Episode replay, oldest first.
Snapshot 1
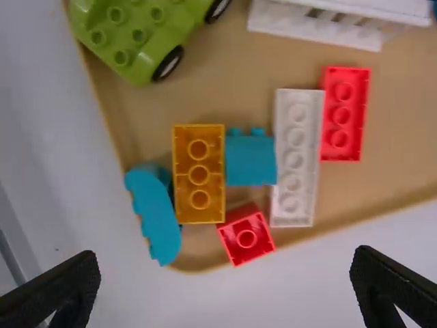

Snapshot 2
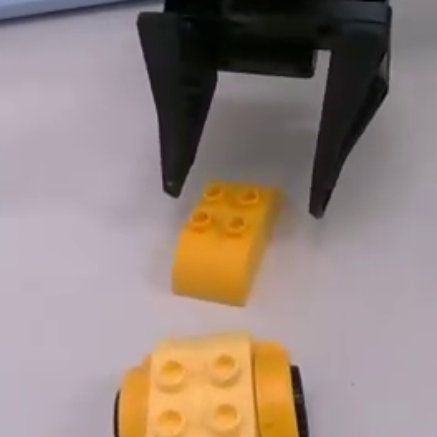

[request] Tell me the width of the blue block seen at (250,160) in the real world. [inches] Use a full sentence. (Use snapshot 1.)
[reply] A gripper closing on the blue block seen at (250,160) needs an opening of about 1.2 inches.
